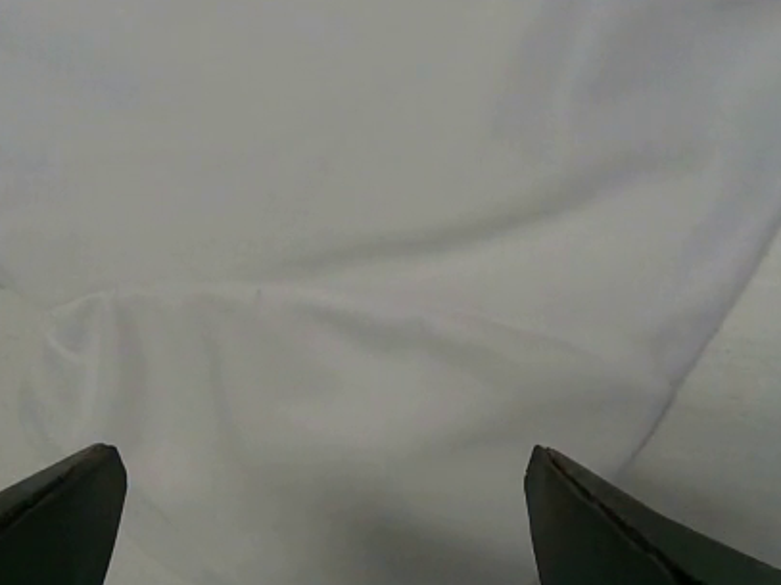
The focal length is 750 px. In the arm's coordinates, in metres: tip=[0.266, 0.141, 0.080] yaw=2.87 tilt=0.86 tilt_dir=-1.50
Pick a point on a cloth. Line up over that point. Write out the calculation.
Cloth: pixel (378, 202)
Spot straight below the gripper: (422, 420)
Error right in the picture ≈ -0.014 m
Error up in the picture ≈ 0.061 m
Picture right, in the arm's axes = (cos(yaw), sin(yaw)) = (cos(2.87), sin(2.87)) = (-0.963, 0.268)
Picture up, in the arm's axes = (-sin(yaw), cos(yaw)) = (-0.268, -0.963)
Move = error right × picture right + error up × picture up = -0.014 × (-0.963, 0.268) + 0.061 × (-0.268, -0.963) = (-0.003, -0.062) m
Target = tip + move = (0.266, 0.141) + (-0.003, -0.062) = (0.263, 0.079) m
Distance to move = √((-0.003)² + (-0.062)²) = 0.062 m
Lined up before the move (within 0.02 m)? 0.062 ≥ 0.02, so no
